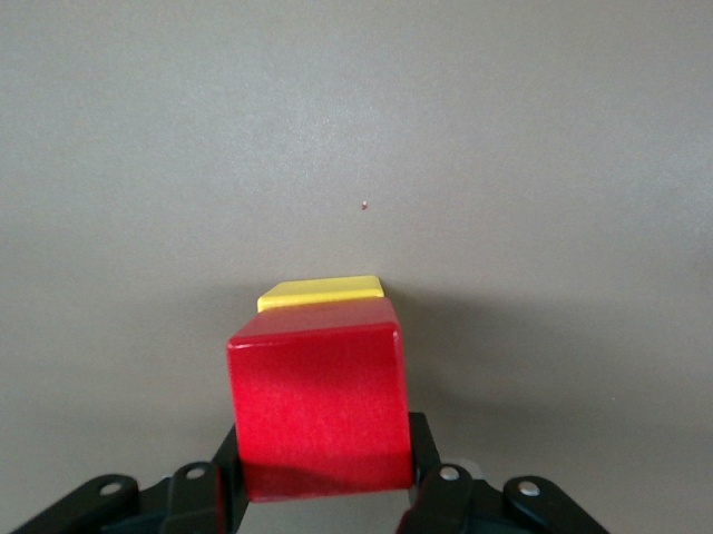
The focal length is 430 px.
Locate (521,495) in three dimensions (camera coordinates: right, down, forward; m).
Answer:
(0.039, 0.055, 0.104)

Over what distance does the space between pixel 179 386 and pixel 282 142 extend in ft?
0.439

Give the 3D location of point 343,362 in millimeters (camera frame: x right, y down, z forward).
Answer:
(-4, 25, 119)

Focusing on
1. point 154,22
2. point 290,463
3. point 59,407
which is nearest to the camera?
point 290,463

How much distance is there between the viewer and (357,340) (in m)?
0.119

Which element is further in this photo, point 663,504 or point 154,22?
point 663,504

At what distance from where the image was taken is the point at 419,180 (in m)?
0.210

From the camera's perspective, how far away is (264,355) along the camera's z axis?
118mm

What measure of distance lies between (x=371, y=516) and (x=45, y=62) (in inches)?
10.98

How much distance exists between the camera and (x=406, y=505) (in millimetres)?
228

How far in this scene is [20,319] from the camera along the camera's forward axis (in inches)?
8.53

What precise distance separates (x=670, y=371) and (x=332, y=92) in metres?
0.221

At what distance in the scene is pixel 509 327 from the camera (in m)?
0.218

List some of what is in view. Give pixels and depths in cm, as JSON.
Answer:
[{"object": "red block", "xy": [318, 402], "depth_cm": 11.9}, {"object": "yellow block", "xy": [321, 292], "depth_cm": 17.3}]

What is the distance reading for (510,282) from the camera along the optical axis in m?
0.215

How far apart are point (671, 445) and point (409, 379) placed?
0.143 meters

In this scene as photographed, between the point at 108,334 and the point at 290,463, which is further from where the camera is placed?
the point at 108,334

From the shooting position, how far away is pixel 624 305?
0.217m
